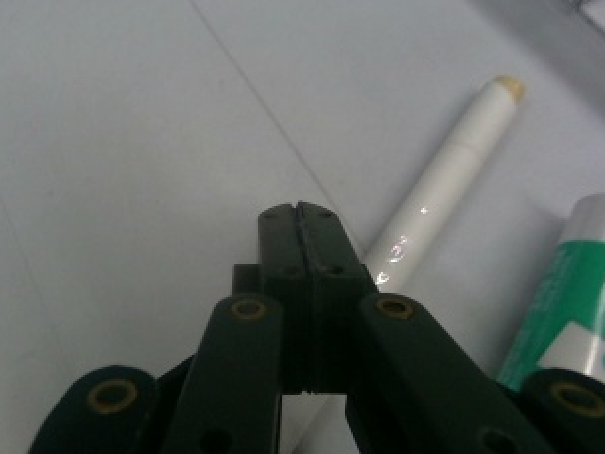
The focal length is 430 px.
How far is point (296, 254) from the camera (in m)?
0.08
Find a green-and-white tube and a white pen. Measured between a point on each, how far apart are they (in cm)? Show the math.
Green-and-white tube: pixel (598, 296), depth: about 9.5 cm
White pen: pixel (441, 187), depth: about 12.4 cm
Gap across the image: about 3.4 cm
Depth gap = 12.4 - 9.5 = 2.9 cm
Straight-line distance = sqrt(gap across the image^2 + depth gap^2) = sqrt(3.4^2 + 2.9^2) = 4.5 cm
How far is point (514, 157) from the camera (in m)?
0.13
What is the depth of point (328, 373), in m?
0.08
